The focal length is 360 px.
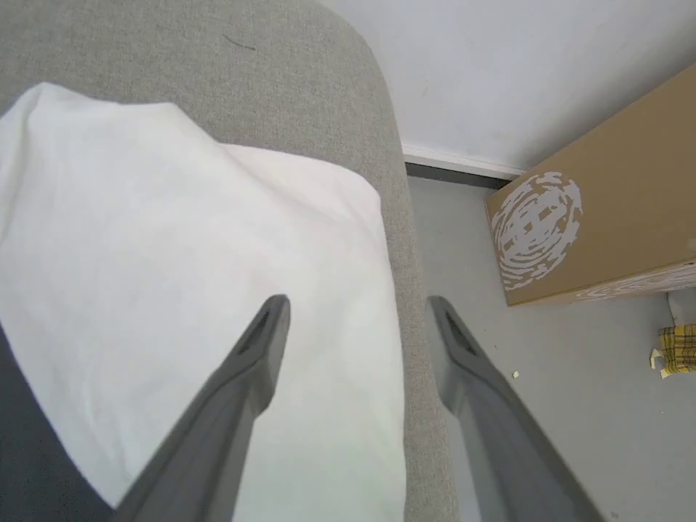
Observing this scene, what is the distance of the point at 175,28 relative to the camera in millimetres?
217

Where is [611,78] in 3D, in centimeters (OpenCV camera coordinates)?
(38.8, -26.9, 50.1)

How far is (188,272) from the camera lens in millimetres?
171

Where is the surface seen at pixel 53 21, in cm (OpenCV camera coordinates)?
(-15.9, -12.9, 18.7)

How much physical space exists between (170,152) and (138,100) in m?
0.04

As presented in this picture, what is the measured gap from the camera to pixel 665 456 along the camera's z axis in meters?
0.71

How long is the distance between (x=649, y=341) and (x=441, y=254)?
572mm

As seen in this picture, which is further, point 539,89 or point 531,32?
point 539,89

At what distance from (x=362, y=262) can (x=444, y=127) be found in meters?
0.47

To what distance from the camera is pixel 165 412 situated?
0.485 feet

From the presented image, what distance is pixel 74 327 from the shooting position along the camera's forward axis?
0.475 feet

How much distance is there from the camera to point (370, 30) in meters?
0.41

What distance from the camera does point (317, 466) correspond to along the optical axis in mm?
166

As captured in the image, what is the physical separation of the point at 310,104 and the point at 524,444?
9.22 inches

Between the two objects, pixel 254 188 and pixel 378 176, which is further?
pixel 378 176

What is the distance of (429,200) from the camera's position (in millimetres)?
701

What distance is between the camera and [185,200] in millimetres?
177

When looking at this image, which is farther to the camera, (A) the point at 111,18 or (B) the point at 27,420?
(A) the point at 111,18

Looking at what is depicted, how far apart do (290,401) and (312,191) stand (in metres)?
0.12

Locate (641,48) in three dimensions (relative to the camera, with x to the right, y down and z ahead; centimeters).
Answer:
(39.4, -28.6, 45.0)

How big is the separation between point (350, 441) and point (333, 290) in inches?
3.01

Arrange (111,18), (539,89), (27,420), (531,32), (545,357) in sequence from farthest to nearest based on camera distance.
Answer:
(545,357)
(539,89)
(531,32)
(111,18)
(27,420)

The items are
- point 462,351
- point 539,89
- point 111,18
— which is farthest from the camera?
point 539,89
